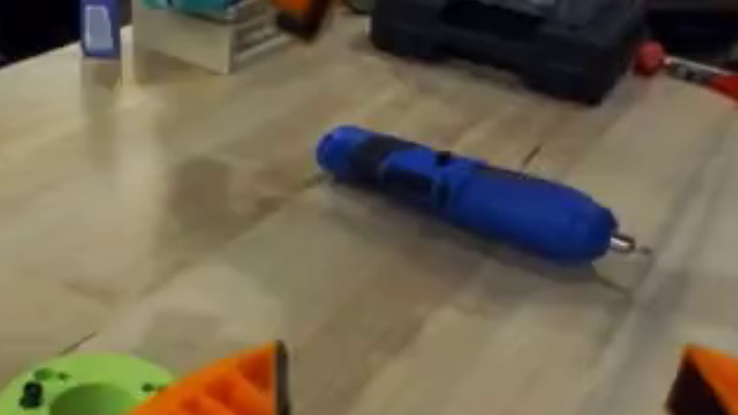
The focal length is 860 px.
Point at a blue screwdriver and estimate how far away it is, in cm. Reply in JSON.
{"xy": [512, 208], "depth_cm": 53.8}
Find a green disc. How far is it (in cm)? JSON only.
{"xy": [78, 390], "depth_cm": 39.9}
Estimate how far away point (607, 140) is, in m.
0.719
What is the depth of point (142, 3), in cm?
78.2
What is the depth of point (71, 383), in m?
0.398
